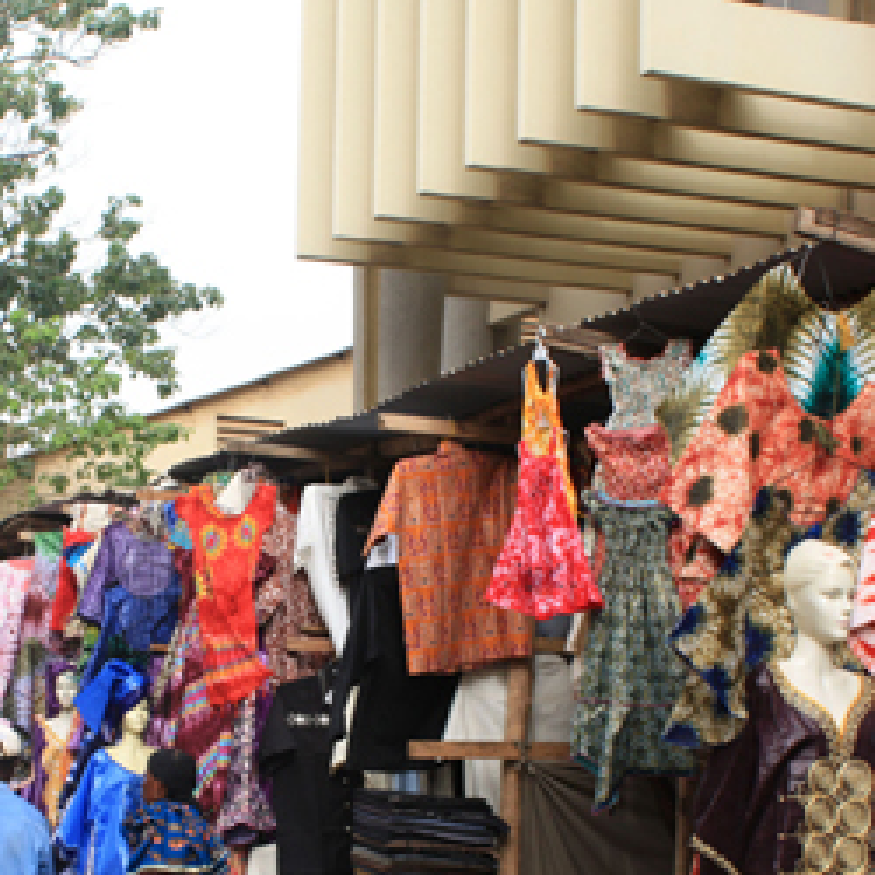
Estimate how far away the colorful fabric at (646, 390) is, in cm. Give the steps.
Edges: (599, 358), (693, 358)
Actual size ~ 29.7 cm
Size in the image = 693 - 599 = 94 px
Focal length ~ 1800 px
Depth = focal length * actual size / size in the image = 1800 * 29.7 / 94 = 568.7 cm
